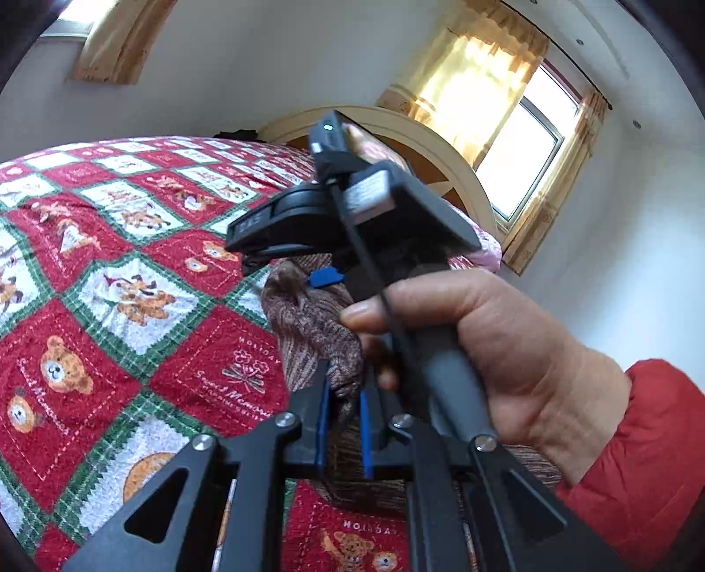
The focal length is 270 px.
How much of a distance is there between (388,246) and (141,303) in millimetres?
160

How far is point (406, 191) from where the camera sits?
3.64 inches

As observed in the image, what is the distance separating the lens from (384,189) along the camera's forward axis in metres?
0.10

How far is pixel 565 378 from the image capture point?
7.2 centimetres

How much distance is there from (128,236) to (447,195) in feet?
5.82

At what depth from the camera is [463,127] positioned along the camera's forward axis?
1.40m

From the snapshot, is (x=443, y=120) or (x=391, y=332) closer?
(x=391, y=332)

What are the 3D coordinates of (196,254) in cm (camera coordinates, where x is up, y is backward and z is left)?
(4.2, -22.2, 13.7)

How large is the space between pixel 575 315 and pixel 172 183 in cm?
239.2

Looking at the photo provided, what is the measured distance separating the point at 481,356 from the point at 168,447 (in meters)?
0.14

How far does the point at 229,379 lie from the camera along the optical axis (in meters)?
0.15

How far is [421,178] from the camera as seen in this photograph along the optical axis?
1.57 metres

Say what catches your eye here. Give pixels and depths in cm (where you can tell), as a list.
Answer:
- wooden headboard (441, 145): 143.3 cm
- brown knitted sweater (318, 325)
- red sleeve (639, 440)

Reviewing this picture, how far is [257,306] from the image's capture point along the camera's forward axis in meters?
0.21

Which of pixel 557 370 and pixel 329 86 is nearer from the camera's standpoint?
pixel 557 370

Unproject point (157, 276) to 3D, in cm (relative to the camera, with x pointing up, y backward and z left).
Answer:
(1.9, -17.3, 14.5)

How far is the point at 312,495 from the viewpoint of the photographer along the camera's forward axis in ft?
0.36

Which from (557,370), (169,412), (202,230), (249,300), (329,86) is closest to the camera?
(557,370)
